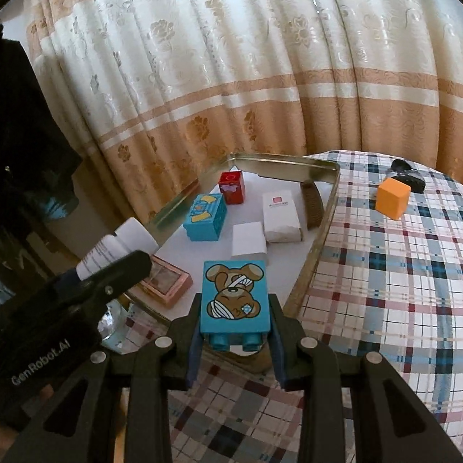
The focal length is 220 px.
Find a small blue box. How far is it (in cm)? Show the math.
Position in the image: (234, 317)
Opposite edges: (201, 305), (268, 305)
Span in the image = 268 - 201 = 67 px
Actual span ≈ 3.1 cm
Distance = focal length * actual span / span in the image = 220 * 3.1 / 67 = 10.2 cm
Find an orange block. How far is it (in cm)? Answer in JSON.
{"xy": [392, 196], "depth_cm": 22.4}
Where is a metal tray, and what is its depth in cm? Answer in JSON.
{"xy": [282, 167], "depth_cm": 33.9}
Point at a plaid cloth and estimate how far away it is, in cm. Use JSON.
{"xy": [392, 294], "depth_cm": 17.5}
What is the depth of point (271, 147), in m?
0.552
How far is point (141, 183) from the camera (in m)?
0.867
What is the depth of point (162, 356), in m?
0.070
